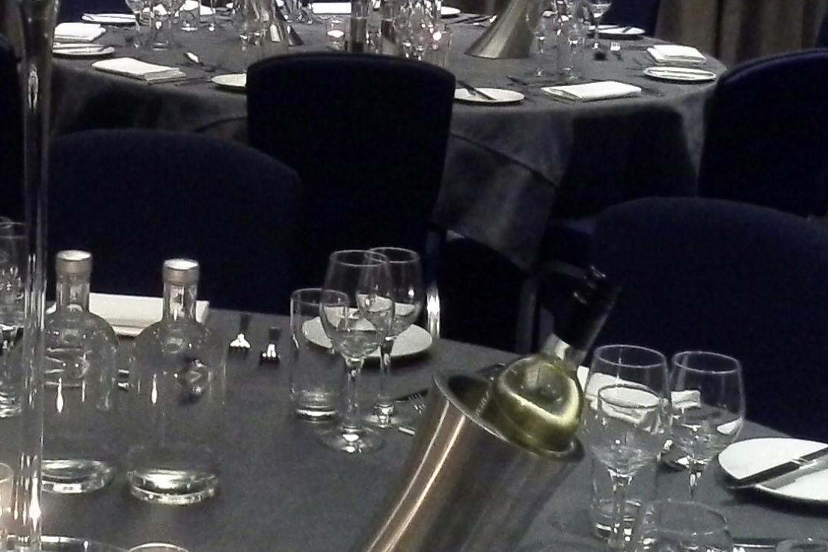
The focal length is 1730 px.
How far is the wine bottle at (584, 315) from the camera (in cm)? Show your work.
Edges: (576, 266), (576, 369)
Physical size ≈ 7.6 cm
Size in pixels = 369 - 266 = 103 px
Distance from the camera = focal length · physical size / size in pixels = 1730 · 7.6 / 103 = 127.7 cm
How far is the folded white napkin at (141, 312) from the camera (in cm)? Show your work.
Edges: (88, 306), (208, 315)
Physical size ≈ 14.2 cm
Size in pixels = √((208 - 88)² + (315 - 306)²) = 120 px
Distance from the camera = focal length · physical size / size in pixels = 1730 · 14.2 / 120 = 204.7 cm
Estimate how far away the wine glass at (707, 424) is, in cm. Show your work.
Edges: (697, 350), (697, 499)
Physical size ≈ 13.4 cm
Size in pixels = 499 - 350 = 149 px
Distance from the camera = focal length · physical size / size in pixels = 1730 · 13.4 / 149 = 155.6 cm
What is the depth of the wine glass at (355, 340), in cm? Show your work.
Edges: (360, 249), (340, 451)
Physical size ≈ 19.9 cm
Size in pixels = √((360 - 340)² + (451 - 249)²) = 203 px
Distance from the camera = focal length · physical size / size in pixels = 1730 · 19.9 / 203 = 169.6 cm
